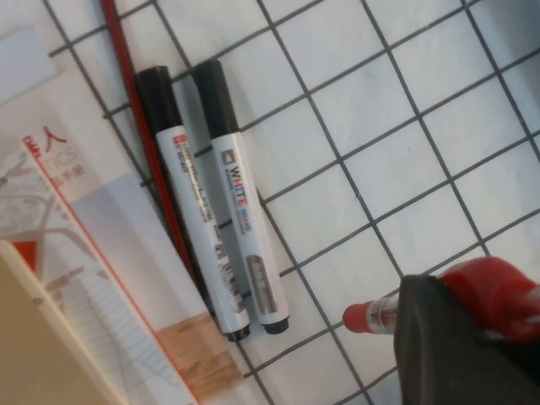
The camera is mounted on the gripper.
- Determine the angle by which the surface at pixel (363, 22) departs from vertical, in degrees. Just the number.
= 90
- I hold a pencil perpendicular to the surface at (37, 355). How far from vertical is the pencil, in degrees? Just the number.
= 3
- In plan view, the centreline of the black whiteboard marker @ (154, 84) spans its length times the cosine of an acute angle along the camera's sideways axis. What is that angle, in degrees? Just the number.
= 72
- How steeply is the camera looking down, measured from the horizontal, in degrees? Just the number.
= 84
